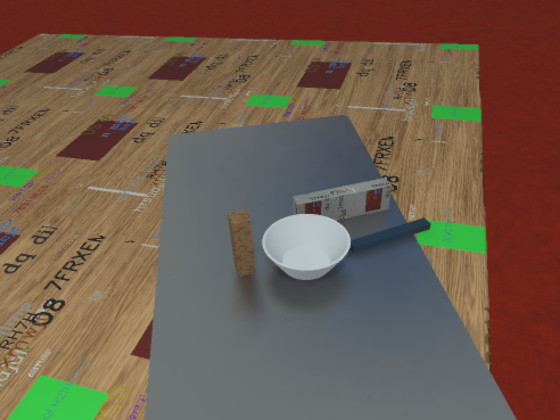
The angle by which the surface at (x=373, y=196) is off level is 90 degrees.
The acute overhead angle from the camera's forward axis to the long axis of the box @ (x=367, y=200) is 76 degrees.
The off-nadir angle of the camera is 54 degrees.
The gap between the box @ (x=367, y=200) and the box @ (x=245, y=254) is 0.07 m.
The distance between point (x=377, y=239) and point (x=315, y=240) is 0.06 m.
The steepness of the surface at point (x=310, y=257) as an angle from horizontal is 0 degrees.
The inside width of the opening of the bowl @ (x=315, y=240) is 0.08 m.
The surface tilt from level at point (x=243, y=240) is 90 degrees.
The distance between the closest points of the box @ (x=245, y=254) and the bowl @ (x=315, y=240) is 0.01 m.
